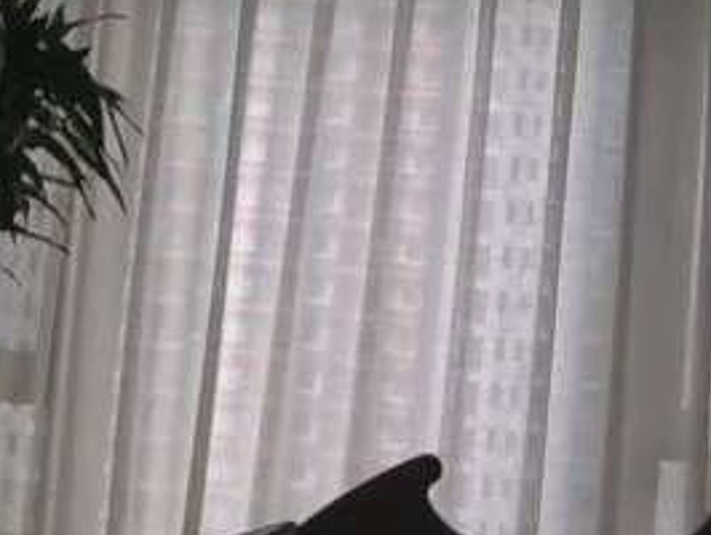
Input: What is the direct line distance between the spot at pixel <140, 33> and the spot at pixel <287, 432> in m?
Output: 1.02 m
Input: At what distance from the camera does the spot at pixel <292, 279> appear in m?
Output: 2.50 m
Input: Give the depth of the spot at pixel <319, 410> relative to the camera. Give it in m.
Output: 2.46 m
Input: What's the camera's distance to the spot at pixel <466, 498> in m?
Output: 2.40 m
